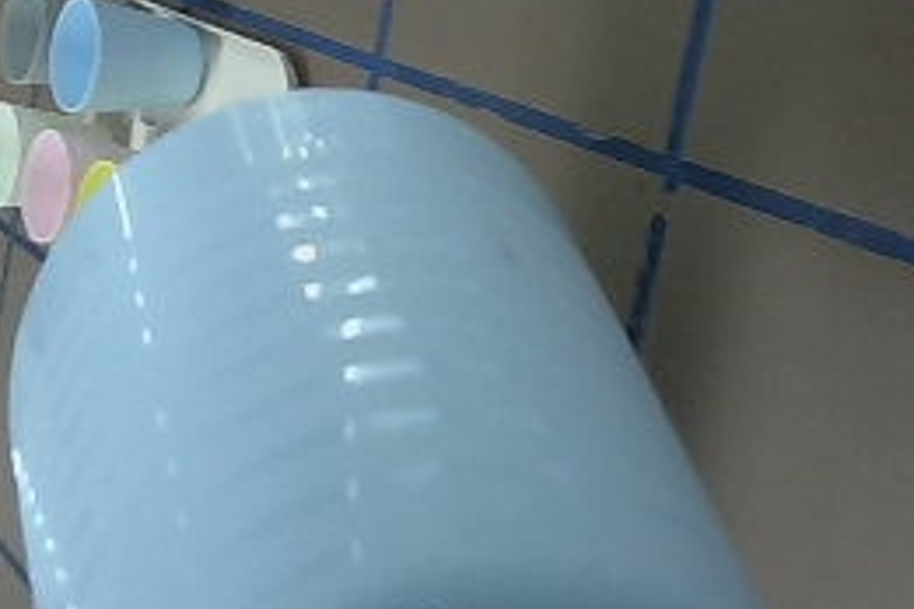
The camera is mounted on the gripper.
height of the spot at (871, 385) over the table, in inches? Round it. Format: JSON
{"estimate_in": 0}
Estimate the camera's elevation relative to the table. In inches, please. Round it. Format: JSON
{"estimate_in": 20}
